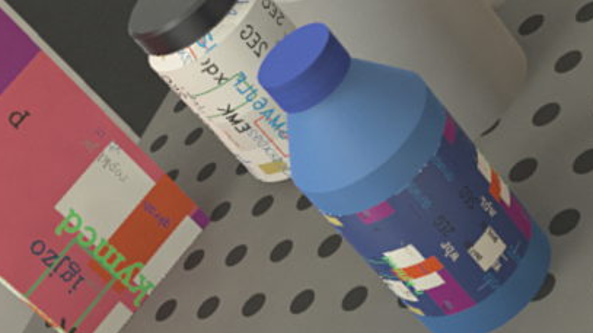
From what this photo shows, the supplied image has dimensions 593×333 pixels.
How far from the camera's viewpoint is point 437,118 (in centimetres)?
46.4

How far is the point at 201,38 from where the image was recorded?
1.990ft

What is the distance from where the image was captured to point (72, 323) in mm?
646

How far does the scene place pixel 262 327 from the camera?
0.588m
